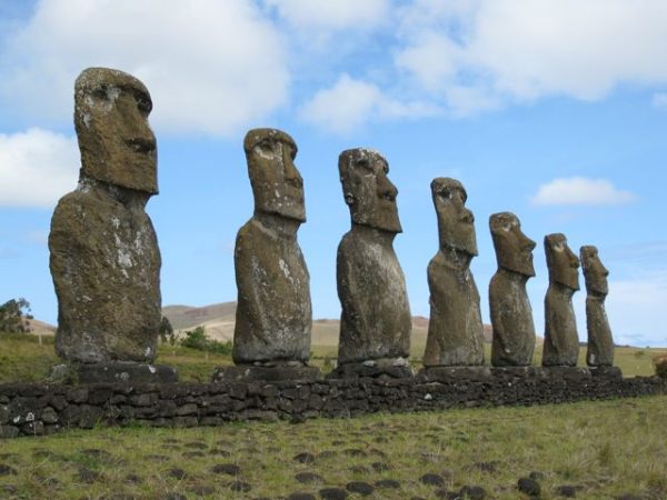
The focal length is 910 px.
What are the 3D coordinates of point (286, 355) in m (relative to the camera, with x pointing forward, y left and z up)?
(12.73, 0.66, -1.46)

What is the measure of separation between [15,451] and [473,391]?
33.4 ft

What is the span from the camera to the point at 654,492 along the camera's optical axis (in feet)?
25.5

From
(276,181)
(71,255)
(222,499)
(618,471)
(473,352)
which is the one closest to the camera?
(222,499)

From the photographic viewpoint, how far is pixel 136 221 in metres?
11.2

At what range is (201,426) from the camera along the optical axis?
1086 centimetres

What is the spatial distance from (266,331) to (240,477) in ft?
17.6

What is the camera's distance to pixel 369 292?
14680 millimetres

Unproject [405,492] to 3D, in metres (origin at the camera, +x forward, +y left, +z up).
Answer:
(7.09, -0.56, -1.88)

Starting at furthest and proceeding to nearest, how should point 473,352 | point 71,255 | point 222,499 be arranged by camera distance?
point 473,352
point 71,255
point 222,499

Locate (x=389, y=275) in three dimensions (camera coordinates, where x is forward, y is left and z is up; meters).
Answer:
(14.95, -0.92, -0.41)

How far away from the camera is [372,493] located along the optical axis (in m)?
7.01

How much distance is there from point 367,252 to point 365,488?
8003 mm

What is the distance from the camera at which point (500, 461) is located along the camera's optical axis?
28.3 feet

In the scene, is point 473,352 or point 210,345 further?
point 210,345

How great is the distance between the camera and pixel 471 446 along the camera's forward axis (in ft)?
31.6

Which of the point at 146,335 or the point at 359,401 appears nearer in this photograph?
the point at 146,335

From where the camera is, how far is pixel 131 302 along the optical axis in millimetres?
10867

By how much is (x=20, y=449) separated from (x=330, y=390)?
5623mm

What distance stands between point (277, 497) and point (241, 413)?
4.92 metres

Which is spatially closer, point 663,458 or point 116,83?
point 663,458

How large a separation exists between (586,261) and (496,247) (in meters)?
5.82

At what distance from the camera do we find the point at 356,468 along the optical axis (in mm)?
7828
